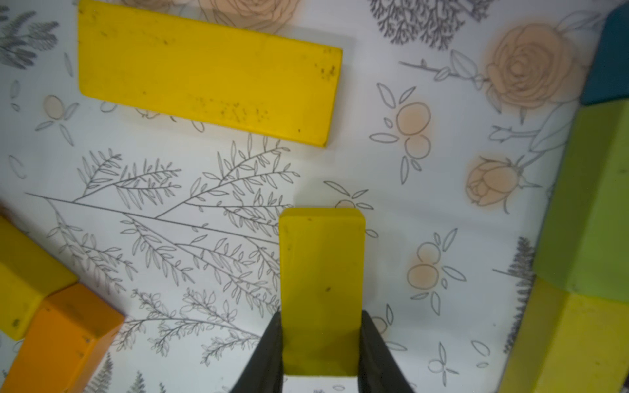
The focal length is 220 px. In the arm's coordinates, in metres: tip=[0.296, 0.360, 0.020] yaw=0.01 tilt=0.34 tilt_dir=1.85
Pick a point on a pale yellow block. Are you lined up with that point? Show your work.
Pale yellow block: at (322, 235)
Where the gripper would land: (318, 323)
Offset right in the picture ≈ 0.002 m
Offset up in the picture ≈ 0.041 m
Picture right, in the arm's axes = (cos(yaw), sin(yaw)) = (cos(0.01), sin(0.01)) = (1.000, 0.010)
Picture up, in the arm's axes = (-sin(yaw), cos(yaw)) = (-0.010, 1.000)
Move = offset right * picture right + offset up * picture up = 0.002 * (1.000, 0.010) + 0.041 * (-0.010, 1.000) = (0.002, 0.041) m
New position = tip + move = (0.296, 0.360) + (0.002, 0.041) = (0.298, 0.401) m
Length of the move = sqrt(0.002^2 + 0.041^2) = 0.041 m
Lined up (within 0.02 m)? 0.041 >= 0.02, so no
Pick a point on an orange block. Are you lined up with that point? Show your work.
Orange block: at (75, 325)
Where the gripper would land: (318, 323)
Offset right in the picture ≈ -0.103 m
Offset up in the picture ≈ -0.001 m
Picture right, in the arm's axes = (cos(yaw), sin(yaw)) = (cos(0.01), sin(0.01)) = (1.000, 0.010)
Picture up, in the arm's axes = (-sin(yaw), cos(yaw)) = (-0.010, 1.000)
Move = offset right * picture right + offset up * picture up = -0.103 * (1.000, 0.010) + (-0.001) * (-0.010, 1.000) = (-0.103, -0.002) m
New position = tip + move = (0.296, 0.360) + (-0.103, -0.002) = (0.193, 0.358) m
Length of the move = sqrt((-0.103)^2 + (-0.002)^2) = 0.103 m
Lined up (within 0.02 m)? 0.103 >= 0.02, so no
